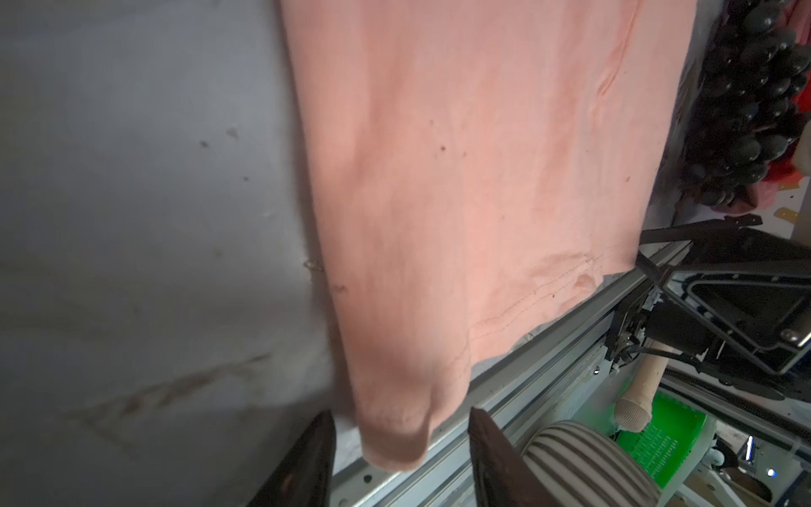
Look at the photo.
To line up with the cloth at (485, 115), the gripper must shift right.
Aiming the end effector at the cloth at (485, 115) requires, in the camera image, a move up.
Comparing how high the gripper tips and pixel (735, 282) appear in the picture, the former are lower.
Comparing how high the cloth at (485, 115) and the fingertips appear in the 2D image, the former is higher.
